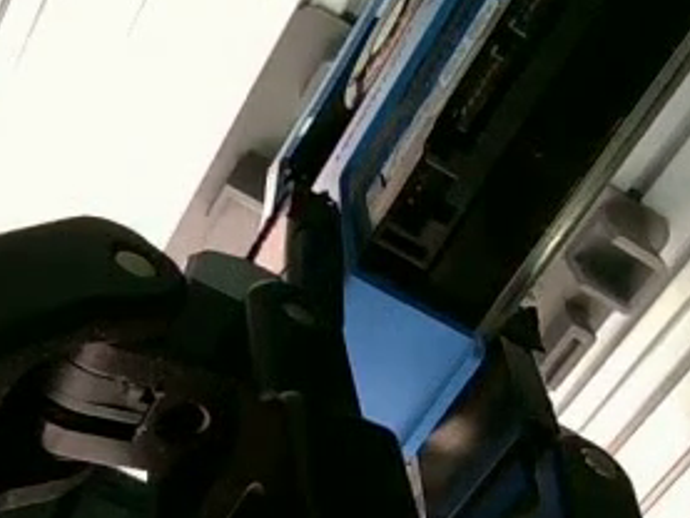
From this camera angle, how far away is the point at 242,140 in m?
0.471

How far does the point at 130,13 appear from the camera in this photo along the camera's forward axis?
0.455 metres

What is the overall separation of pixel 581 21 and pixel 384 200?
36mm

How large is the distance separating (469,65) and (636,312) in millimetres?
390

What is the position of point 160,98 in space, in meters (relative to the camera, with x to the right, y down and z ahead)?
(-0.086, -0.074, 0.468)

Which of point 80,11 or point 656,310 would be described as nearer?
point 80,11

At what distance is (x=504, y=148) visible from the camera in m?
0.143

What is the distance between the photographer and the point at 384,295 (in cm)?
14.1

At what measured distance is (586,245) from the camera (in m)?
0.472

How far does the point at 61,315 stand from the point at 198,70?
38.2 centimetres

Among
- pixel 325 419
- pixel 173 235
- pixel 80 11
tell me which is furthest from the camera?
pixel 173 235

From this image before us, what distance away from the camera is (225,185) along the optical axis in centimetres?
43.3

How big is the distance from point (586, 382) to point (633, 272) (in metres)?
0.086

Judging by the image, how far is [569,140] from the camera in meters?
0.143

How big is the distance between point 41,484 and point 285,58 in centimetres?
37.3

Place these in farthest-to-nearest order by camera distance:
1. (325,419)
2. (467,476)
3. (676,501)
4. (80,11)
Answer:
(676,501)
(80,11)
(467,476)
(325,419)

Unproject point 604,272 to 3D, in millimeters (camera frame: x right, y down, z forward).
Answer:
(120, 7, 463)

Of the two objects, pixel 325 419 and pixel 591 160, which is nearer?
pixel 325 419

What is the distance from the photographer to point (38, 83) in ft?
1.533

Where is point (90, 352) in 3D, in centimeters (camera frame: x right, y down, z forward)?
(-2.6, 1.0, 10.2)

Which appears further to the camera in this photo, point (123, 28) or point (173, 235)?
point (173, 235)

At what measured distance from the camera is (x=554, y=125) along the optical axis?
0.143 metres

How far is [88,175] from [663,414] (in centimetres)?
32.4
